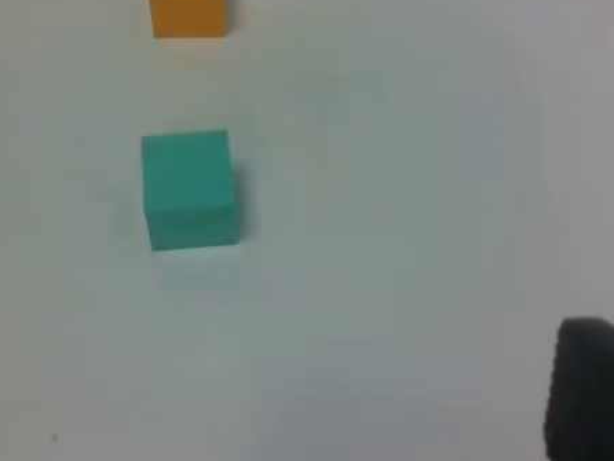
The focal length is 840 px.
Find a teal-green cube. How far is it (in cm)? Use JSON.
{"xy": [192, 207], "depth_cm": 36.7}
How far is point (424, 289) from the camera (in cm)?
38.7
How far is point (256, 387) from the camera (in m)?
0.360
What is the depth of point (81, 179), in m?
0.422
